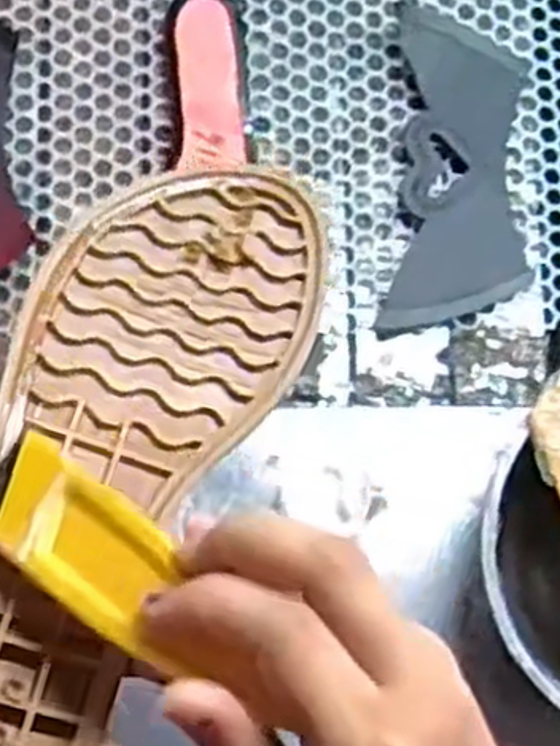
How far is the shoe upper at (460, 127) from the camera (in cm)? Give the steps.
Endpoints: (426, 6), (400, 334)
Actual span ≈ 21.8 cm
Apparent span = √((426 - 400)² + (334 - 6)²) = 329 px
Focal length ≈ 1100 px
Distance from the camera = focal length · actual span / apparent span = 1100 · 21.8 / 329 = 72.9 cm
